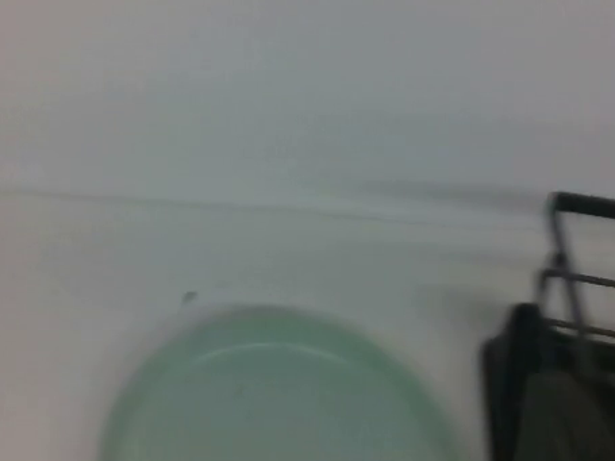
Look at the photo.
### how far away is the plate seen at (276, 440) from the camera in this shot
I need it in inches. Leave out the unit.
17.7

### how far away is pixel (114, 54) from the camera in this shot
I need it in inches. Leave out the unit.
19.0

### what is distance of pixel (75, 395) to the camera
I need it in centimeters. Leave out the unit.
45.1

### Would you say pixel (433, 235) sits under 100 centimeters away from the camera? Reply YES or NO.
YES

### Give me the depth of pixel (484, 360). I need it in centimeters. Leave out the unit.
50.1

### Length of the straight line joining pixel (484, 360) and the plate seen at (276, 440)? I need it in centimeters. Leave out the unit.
13.9

